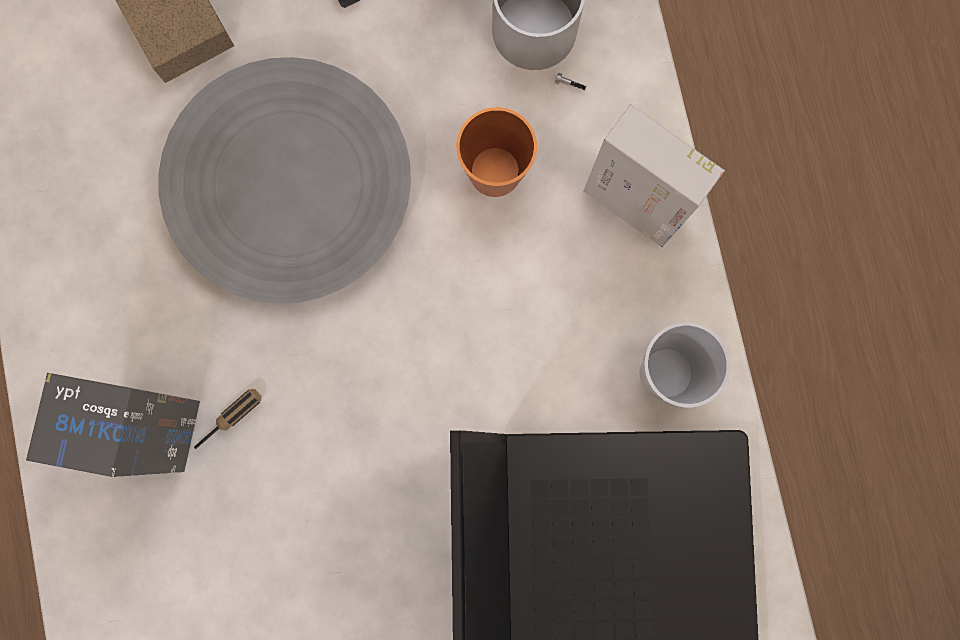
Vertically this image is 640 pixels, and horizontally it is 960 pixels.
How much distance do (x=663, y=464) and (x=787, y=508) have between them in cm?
102.5

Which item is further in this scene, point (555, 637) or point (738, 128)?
point (738, 128)

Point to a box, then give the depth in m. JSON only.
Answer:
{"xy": [111, 428], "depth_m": 0.802}

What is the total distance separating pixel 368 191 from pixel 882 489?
4.305ft

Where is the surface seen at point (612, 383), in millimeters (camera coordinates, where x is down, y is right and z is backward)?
(62, 130, -1006)

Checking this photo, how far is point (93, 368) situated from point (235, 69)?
32.6cm

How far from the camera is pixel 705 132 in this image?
1997 mm

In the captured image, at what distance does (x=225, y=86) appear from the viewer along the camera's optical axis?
3.356 feet

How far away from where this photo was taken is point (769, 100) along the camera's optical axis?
6.580 ft

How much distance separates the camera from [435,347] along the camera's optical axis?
3.315ft

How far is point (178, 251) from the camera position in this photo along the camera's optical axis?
102.2cm

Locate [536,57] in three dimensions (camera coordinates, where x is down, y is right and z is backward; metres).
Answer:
(-0.259, 0.056, -1.013)

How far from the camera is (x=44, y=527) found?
988 millimetres

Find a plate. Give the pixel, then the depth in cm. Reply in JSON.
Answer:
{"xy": [284, 180], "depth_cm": 102.8}

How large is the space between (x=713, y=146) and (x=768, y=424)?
0.544m

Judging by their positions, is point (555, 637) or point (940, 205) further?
point (940, 205)

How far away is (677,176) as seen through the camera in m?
0.854

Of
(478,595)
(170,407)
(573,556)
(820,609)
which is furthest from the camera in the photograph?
(820,609)

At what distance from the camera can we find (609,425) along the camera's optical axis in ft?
3.284
